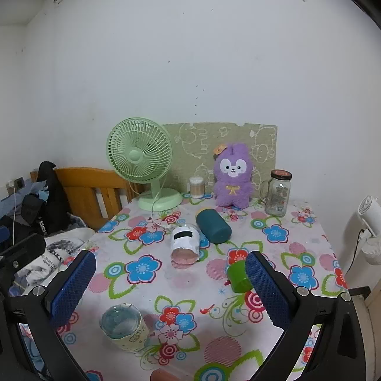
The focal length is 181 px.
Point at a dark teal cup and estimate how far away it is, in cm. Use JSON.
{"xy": [214, 226], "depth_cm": 43.5}
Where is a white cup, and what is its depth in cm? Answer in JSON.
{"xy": [185, 242], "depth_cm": 36.9}
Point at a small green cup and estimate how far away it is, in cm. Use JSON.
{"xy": [239, 277], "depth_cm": 28.7}
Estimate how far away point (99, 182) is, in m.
0.842
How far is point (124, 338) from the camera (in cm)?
18.3
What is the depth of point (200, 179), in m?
0.674
